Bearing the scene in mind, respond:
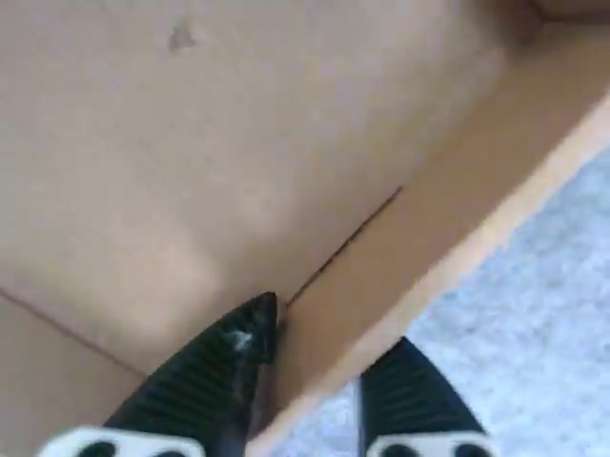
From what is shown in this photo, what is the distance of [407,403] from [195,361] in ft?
0.151

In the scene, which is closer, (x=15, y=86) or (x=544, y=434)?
(x=15, y=86)

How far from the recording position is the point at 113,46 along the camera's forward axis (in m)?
0.101

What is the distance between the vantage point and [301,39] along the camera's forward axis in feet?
0.330

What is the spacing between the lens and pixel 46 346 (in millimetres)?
122

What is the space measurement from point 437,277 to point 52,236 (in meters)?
0.103

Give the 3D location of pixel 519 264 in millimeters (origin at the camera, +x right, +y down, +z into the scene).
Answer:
(59, 10, 126)

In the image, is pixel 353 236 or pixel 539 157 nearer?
pixel 539 157

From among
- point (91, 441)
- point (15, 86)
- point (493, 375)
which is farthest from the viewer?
point (493, 375)

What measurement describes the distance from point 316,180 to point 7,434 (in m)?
0.097

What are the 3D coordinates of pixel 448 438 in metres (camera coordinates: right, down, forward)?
(0.024, 0.038, 0.079)

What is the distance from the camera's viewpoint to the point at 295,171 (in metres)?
0.113

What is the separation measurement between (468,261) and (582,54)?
0.047 meters

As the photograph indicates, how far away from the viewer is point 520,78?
100mm

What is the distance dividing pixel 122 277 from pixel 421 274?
87 millimetres

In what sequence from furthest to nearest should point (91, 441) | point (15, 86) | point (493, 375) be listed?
point (493, 375) → point (15, 86) → point (91, 441)

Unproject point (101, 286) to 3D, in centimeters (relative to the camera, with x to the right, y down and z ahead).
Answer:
(-6.3, 1.7, 12.6)

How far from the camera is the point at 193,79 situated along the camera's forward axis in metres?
0.104

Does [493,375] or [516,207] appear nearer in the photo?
[516,207]

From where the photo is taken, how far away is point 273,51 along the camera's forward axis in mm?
102

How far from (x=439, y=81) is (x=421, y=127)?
1.1 cm

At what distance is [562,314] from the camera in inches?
5.23

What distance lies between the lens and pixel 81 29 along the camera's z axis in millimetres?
99
